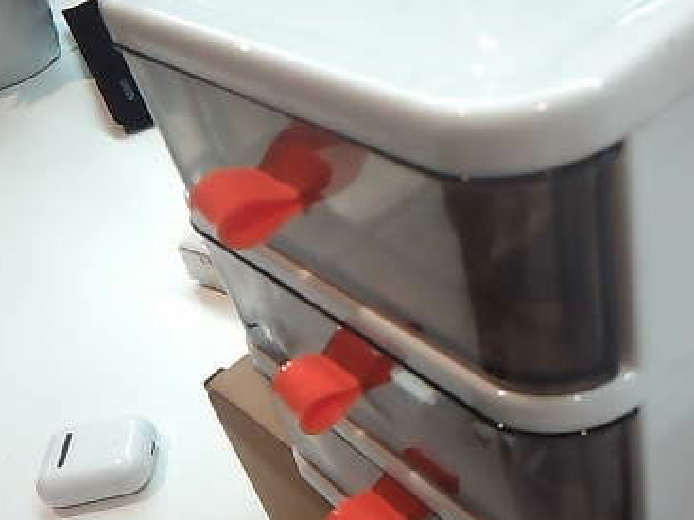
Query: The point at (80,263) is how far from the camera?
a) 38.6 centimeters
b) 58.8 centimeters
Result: b) 58.8 centimeters
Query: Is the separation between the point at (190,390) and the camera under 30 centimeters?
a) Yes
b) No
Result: b) No
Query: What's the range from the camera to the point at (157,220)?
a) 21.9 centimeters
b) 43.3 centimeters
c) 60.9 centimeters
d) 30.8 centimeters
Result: c) 60.9 centimeters
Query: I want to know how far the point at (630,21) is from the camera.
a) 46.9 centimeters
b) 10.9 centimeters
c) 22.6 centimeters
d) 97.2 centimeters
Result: b) 10.9 centimeters
